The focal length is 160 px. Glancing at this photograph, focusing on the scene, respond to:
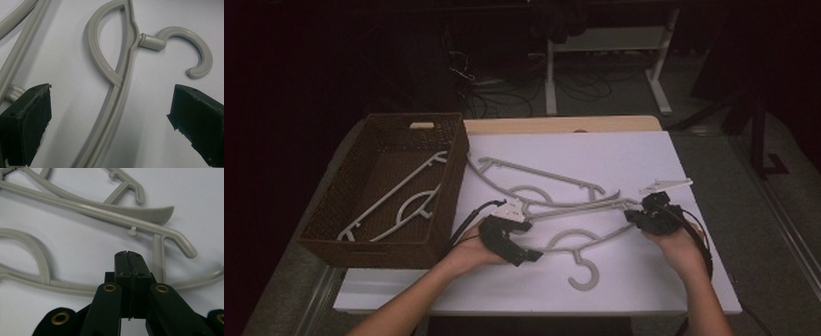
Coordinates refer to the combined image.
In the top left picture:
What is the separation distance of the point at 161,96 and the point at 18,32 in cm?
15.0

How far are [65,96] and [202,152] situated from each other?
0.098m

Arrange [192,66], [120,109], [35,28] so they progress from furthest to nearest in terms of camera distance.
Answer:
[192,66] → [35,28] → [120,109]

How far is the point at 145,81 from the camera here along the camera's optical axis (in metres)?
0.156

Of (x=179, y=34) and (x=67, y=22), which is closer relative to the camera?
(x=67, y=22)

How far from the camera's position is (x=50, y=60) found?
144 mm

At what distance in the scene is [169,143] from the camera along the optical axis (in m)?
0.132

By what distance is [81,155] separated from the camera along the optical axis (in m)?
0.113

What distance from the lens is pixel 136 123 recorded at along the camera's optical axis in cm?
13.4

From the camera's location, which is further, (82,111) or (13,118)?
(82,111)

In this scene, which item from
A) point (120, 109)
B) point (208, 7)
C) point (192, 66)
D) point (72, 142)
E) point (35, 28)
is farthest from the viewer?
point (208, 7)

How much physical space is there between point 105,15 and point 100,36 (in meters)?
0.035

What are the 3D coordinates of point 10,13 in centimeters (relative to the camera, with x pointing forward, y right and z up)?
(16.0, -10.7, 7.4)

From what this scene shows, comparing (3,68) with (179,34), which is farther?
(179,34)

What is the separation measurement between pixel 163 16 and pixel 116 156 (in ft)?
0.585

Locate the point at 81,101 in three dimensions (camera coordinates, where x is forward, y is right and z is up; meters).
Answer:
(0.132, -0.026, -0.014)

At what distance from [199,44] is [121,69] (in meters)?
0.102

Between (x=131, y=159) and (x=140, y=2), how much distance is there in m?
0.191

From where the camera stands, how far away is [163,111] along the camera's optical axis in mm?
145

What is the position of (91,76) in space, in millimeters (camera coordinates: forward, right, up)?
(146, -19, 7)

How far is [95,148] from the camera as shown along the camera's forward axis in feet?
0.384

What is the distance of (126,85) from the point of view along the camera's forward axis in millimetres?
148

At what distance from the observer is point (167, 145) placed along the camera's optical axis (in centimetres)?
13.1
